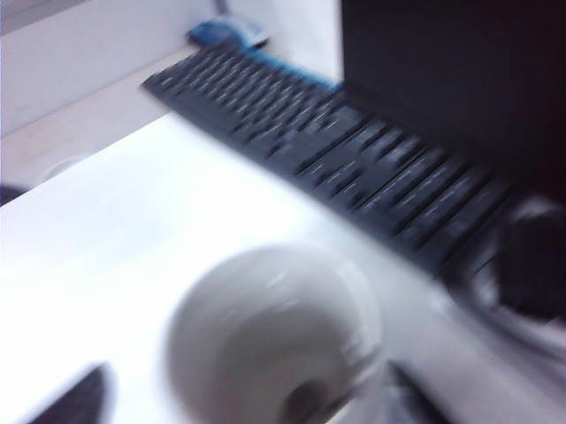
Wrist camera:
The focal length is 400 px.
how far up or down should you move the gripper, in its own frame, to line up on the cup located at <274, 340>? Down 3.0 in.
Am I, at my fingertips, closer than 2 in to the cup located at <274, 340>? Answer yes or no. No.
